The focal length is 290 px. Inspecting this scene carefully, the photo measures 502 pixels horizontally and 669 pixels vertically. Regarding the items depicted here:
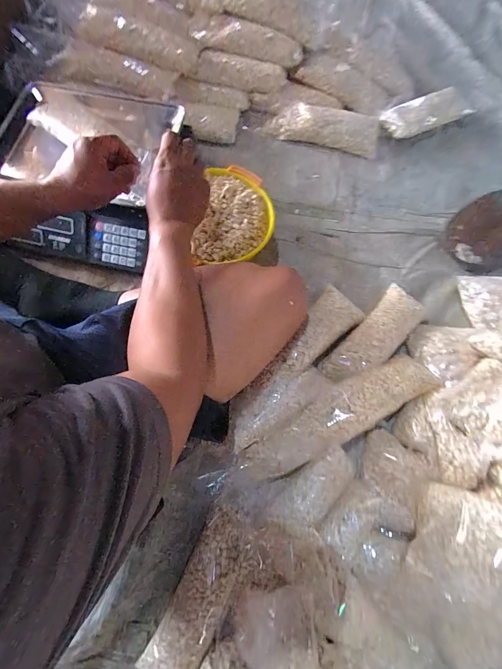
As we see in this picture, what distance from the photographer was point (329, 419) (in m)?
0.469

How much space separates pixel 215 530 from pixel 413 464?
12.92 inches

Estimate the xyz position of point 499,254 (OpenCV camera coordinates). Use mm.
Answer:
(516, -165, 607)

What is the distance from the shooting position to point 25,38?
2.236ft

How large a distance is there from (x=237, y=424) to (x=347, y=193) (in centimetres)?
54.8

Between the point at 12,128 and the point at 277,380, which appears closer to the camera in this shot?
the point at 277,380

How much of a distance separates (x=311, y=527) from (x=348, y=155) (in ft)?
2.481

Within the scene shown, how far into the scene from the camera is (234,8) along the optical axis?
0.660m

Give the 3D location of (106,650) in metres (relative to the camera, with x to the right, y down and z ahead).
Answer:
(-0.215, 0.469, 0.435)

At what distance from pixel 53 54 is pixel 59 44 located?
25mm

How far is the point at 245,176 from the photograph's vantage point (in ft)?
1.869

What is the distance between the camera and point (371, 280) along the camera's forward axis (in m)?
0.606

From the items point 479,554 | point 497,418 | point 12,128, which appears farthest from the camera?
point 12,128

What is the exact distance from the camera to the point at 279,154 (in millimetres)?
691

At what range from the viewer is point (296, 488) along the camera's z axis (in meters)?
0.459

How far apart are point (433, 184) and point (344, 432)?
607mm

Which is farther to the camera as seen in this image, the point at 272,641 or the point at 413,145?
the point at 413,145

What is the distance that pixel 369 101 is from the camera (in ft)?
2.218

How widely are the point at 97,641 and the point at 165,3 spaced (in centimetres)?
125.3

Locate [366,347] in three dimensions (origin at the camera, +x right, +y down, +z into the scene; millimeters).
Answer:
(203, 22, 516)

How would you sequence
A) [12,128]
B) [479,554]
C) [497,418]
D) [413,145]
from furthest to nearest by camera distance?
[413,145]
[12,128]
[497,418]
[479,554]

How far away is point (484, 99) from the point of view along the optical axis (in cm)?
70.2

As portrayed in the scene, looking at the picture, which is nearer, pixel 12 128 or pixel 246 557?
pixel 246 557
